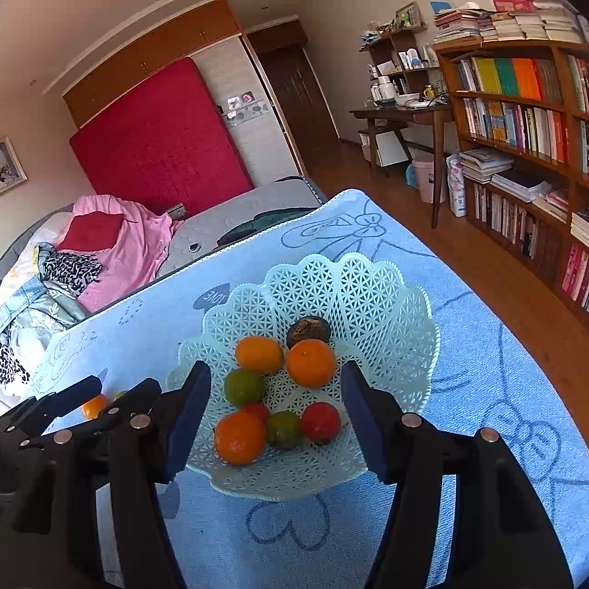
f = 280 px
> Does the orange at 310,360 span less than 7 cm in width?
Yes.
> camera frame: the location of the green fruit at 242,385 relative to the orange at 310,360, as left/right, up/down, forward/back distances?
Left by 5.3 cm, down by 2.4 cm, forward by 1.6 cm.
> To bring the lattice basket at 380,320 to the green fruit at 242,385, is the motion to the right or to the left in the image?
Left.
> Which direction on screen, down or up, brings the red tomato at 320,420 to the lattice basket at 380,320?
Up.
